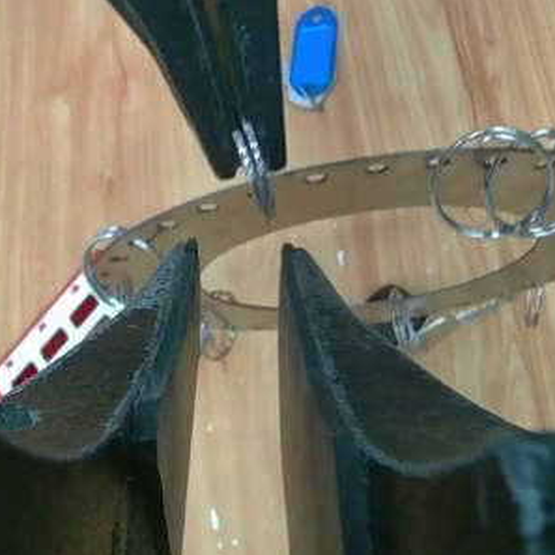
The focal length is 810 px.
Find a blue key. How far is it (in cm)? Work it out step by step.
Location: (311, 71)
Endpoints: (308, 107), (318, 6)
Size in pixels = sqrt((318 - 308)**2 + (107 - 6)**2) = 101 px
Real size ~ 5.2 cm
Depth = focal length * real size / size in pixels = 810 * 5.2 / 101 = 41.7 cm
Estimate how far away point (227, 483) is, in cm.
35.1
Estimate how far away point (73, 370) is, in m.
0.09
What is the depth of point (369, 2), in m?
0.40
